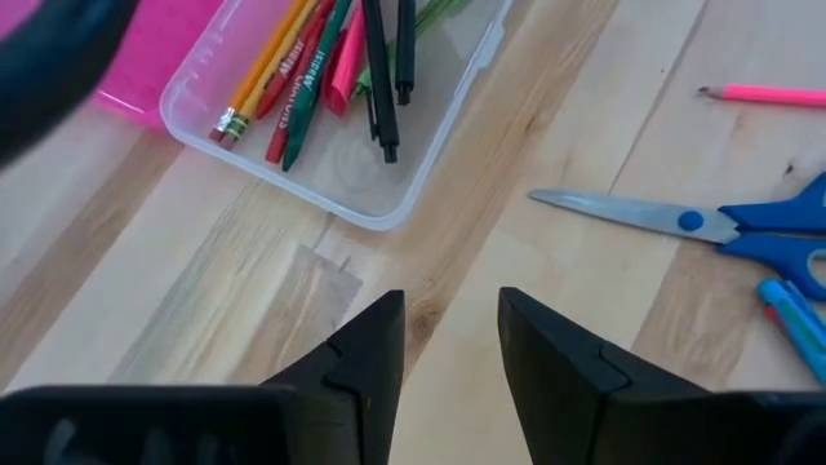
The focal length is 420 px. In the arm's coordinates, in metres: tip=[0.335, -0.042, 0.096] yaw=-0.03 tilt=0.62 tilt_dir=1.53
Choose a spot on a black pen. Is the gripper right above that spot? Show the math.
Black pen: at (382, 123)
Spot straight below the gripper: (436, 330)
Offset right in the image ≈ -0.027 m
Offset up in the image ≈ 0.102 m
Image right, in the arm's axes = (cos(yaw), sin(yaw)) = (cos(-0.03), sin(-0.03)) = (1.000, -0.030)
Image up, in the arm's axes = (-sin(yaw), cos(yaw)) = (0.030, 1.000)
Move = offset right × image right + offset up × image up = -0.027 × (1.000, -0.030) + 0.102 × (0.030, 1.000) = (-0.024, 0.103) m
Goal = tip + move = (0.335, -0.042) + (-0.024, 0.103) = (0.311, 0.061) m
Distance to move = √((-0.024)² + 0.103²) = 0.106 m
Lined up (within 0.02 m)? 0.106 ≥ 0.02, so no
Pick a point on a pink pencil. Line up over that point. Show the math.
Pink pencil: at (802, 97)
Spot straight below the gripper: (436, 330)
Offset right in the image ≈ 0.199 m
Offset up in the image ≈ 0.120 m
Image right, in the arm's axes = (cos(yaw), sin(yaw)) = (cos(-0.03), sin(-0.03)) = (1.000, -0.030)
Image up, in the arm's axes = (-sin(yaw), cos(yaw)) = (0.030, 1.000)
Move = offset right × image right + offset up × image up = 0.199 × (1.000, -0.030) + 0.120 × (0.030, 1.000) = (0.203, 0.114) m
Goal = tip + move = (0.335, -0.042) + (0.203, 0.114) = (0.538, 0.072) m
Distance to move = √(0.203² + 0.114²) = 0.233 m
Lined up already (within 0.02 m)? 0.233 ≥ 0.02, so no
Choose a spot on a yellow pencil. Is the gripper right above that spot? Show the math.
Yellow pencil: at (276, 39)
Spot straight below the gripper: (436, 330)
Offset right in the image ≈ -0.088 m
Offset up in the image ≈ 0.159 m
Image right, in the arm's axes = (cos(yaw), sin(yaw)) = (cos(-0.03), sin(-0.03)) = (1.000, -0.030)
Image up, in the arm's axes = (-sin(yaw), cos(yaw)) = (0.030, 1.000)
Move = offset right × image right + offset up × image up = -0.088 × (1.000, -0.030) + 0.159 × (0.030, 1.000) = (-0.083, 0.162) m
Goal = tip + move = (0.335, -0.042) + (-0.083, 0.162) = (0.252, 0.120) m
Distance to move = √((-0.083)² + 0.162²) = 0.182 m
Lined up (within 0.02 m)? 0.182 ≥ 0.02, so no
